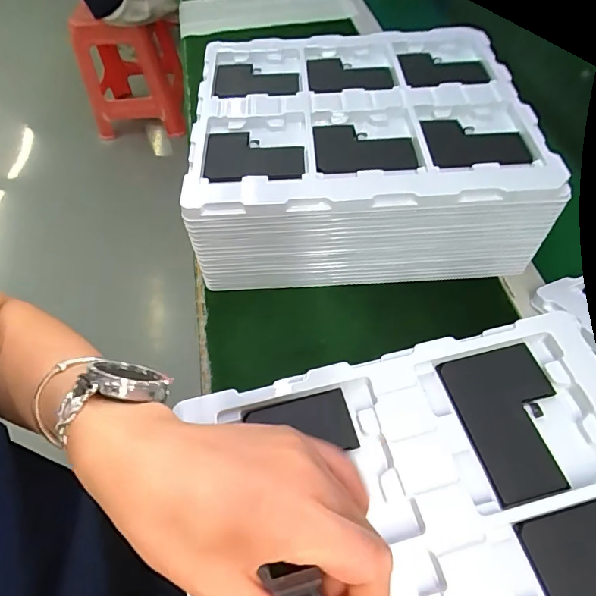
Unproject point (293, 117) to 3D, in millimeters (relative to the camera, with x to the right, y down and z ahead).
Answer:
(-4, -177, 426)

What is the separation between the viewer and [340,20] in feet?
2.680

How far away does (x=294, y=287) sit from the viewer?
440 millimetres

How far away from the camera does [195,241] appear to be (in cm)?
38.3

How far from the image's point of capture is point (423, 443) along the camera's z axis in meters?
0.258

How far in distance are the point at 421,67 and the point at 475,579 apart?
1.601 ft

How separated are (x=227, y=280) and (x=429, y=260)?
19.6cm

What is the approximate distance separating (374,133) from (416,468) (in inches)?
11.99

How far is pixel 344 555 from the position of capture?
165mm

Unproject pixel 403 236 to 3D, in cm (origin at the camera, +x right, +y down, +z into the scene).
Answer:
(9.4, -5.5, 38.6)

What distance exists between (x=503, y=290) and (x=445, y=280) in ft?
0.186

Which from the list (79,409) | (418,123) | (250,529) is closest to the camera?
(250,529)

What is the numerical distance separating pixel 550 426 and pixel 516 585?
0.095 metres

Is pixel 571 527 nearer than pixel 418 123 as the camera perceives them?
Yes

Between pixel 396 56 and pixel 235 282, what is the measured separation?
12.30 inches

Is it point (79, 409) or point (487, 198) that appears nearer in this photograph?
point (79, 409)

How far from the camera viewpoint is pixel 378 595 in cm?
16.6

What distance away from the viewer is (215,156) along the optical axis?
398 mm

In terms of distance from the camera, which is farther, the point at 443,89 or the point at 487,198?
the point at 443,89

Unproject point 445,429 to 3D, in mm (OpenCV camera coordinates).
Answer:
(90, 80, 265)

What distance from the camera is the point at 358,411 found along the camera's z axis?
0.276 meters

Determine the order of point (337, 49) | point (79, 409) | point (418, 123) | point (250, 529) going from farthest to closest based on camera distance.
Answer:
point (337, 49), point (418, 123), point (79, 409), point (250, 529)

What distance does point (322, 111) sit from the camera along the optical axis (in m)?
0.419
